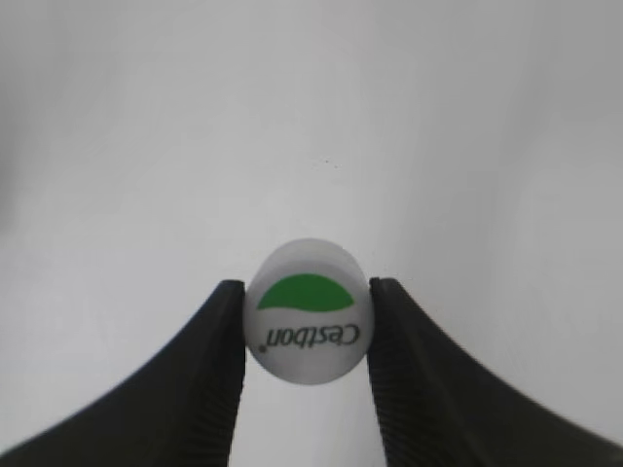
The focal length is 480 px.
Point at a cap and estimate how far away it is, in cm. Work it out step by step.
Pixel: (309, 324)
Opposite edges: (243, 311), (373, 311)
Size in pixels = 373 − 243 = 130 px
Actual size ≈ 3.0 cm
Depth = focal length × actual size ÷ size in pixels = 480 × 3.0 ÷ 130 = 11.1 cm
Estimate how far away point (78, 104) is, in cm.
25.0
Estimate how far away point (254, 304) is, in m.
0.11
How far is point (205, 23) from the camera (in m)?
0.23
